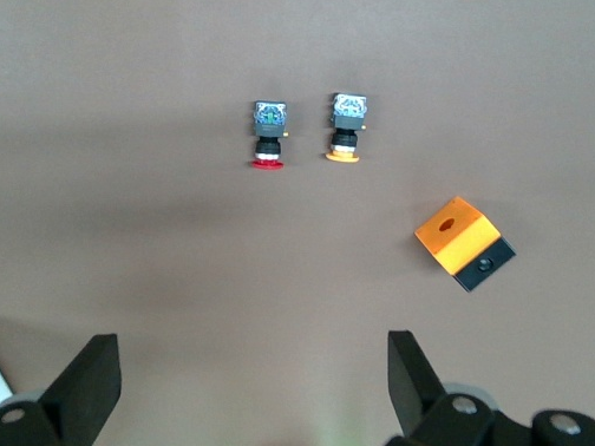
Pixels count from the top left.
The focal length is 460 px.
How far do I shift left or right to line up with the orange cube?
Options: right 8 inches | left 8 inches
right 8 inches
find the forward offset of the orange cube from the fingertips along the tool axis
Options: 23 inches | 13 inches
13 inches
